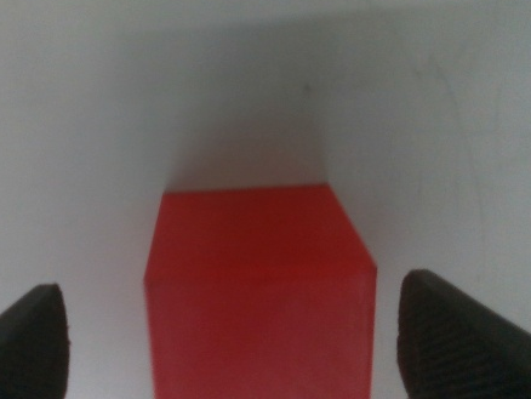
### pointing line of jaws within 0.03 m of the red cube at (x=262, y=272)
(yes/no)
yes

